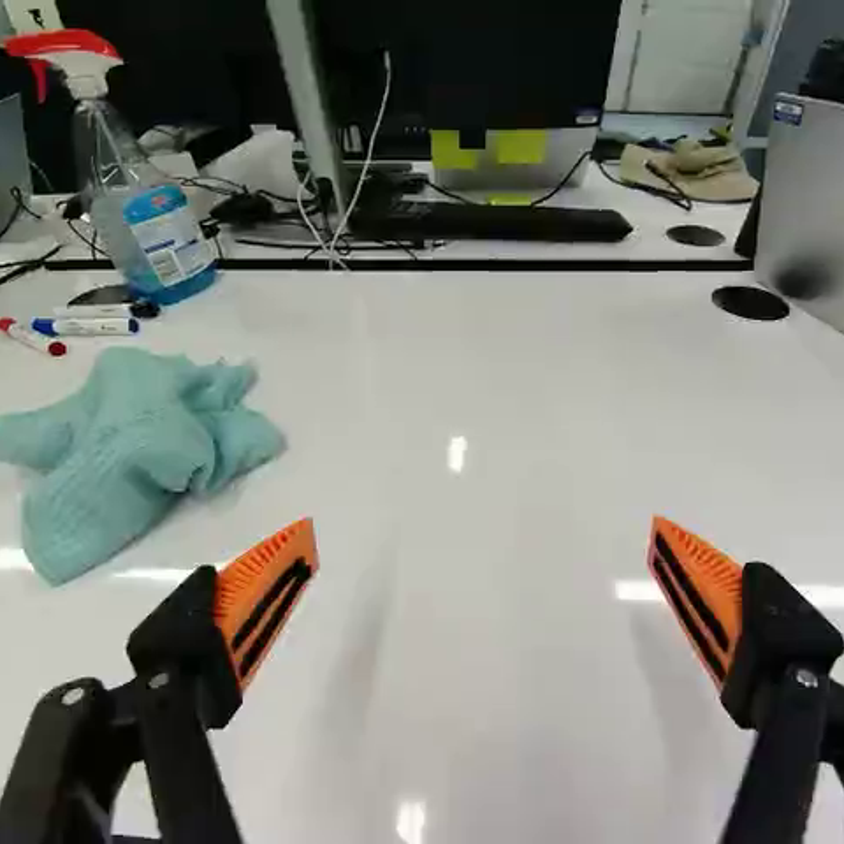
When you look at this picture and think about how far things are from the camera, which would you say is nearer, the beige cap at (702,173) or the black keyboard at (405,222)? The black keyboard
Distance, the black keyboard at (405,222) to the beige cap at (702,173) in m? 0.62 m
